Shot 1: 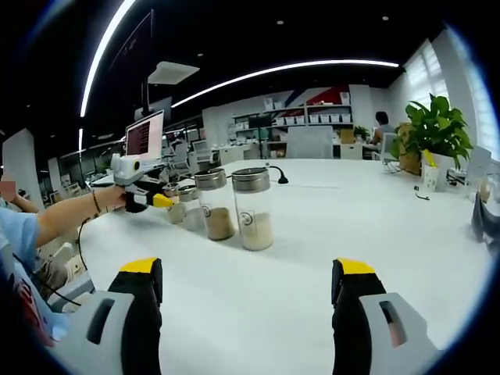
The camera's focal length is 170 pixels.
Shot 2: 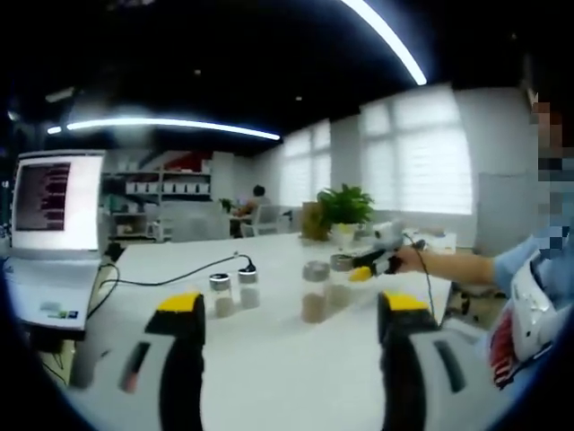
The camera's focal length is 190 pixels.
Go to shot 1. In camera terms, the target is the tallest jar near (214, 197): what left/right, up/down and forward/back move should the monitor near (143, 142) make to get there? 451 mm right / 230 mm down / 395 mm back
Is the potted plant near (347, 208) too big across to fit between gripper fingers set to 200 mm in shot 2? yep
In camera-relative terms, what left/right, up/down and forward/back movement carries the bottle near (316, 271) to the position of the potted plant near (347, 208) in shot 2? 275 mm right / 133 mm up / 716 mm forward
